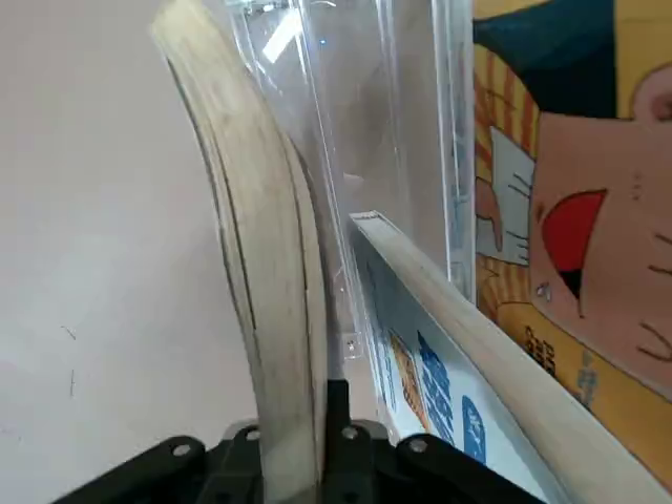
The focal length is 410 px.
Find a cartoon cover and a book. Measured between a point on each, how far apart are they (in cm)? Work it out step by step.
Cartoon cover: at (566, 210), depth ≈ 10.7 cm
Book: at (256, 293), depth ≈ 9.1 cm
Difference in the image plane ≈ 8.1 cm
Depth difference = 10.7 − 9.1 = 1.6 cm
Total distance = √(difference in the image plane² + depth difference²) = √(8.1² + 1.6²) = 8.3 cm
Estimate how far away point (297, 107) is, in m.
0.318
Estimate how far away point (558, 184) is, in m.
0.108
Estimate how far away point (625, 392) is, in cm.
10.1
